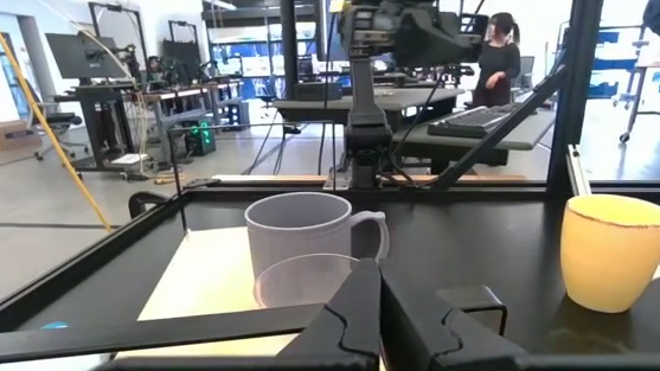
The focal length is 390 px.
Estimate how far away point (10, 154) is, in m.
5.066
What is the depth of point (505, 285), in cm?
45.0
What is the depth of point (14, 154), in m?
5.093
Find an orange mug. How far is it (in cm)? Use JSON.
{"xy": [617, 228], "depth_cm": 34.6}
